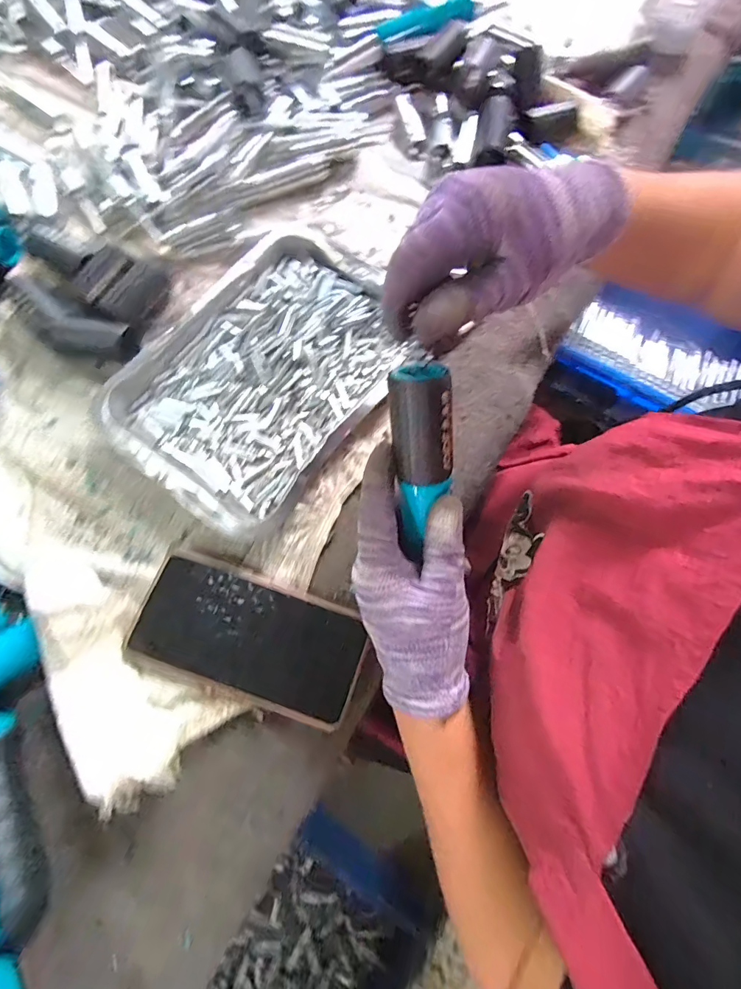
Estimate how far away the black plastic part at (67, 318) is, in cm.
37.4
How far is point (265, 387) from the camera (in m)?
0.350
